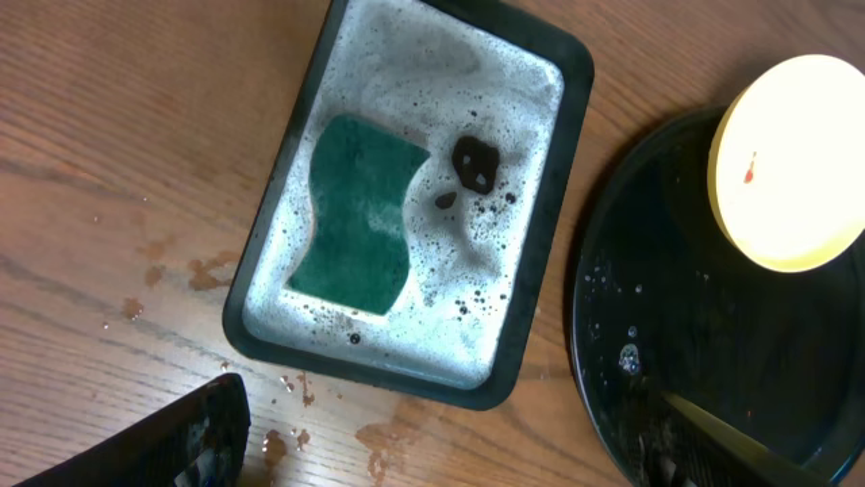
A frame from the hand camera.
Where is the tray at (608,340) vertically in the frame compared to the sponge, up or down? down
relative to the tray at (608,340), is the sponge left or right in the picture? left
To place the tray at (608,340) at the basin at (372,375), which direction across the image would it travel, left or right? left
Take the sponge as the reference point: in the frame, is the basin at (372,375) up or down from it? down
